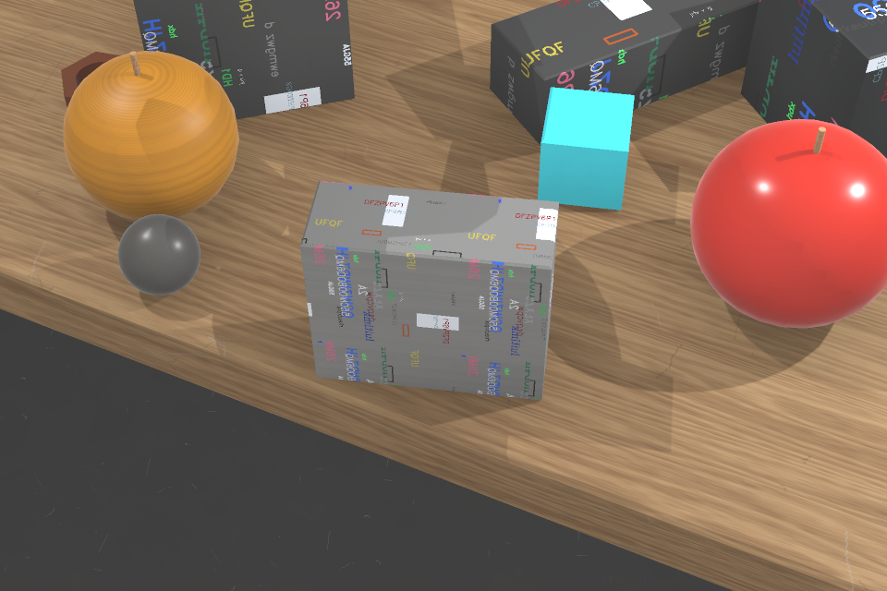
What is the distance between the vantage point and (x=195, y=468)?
4.175ft

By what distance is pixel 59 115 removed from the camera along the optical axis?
599 millimetres

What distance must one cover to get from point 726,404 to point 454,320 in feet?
0.351

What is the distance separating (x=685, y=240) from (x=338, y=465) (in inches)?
30.61

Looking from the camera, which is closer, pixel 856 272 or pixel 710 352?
pixel 856 272

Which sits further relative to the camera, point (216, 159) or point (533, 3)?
point (533, 3)

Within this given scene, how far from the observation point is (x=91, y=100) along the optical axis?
515 millimetres

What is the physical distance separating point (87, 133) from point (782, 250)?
0.857 feet

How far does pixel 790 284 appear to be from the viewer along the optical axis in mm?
469

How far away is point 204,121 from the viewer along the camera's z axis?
1.699 ft

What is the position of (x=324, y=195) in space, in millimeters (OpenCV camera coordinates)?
(-41, -34, 460)

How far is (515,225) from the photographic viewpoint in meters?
0.450

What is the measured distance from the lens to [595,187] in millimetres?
547

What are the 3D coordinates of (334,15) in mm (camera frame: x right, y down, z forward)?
(-46, -118, 568)

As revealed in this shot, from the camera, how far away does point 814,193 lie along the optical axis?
46.3 cm

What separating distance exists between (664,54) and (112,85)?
0.765 ft

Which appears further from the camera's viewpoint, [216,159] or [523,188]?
[523,188]
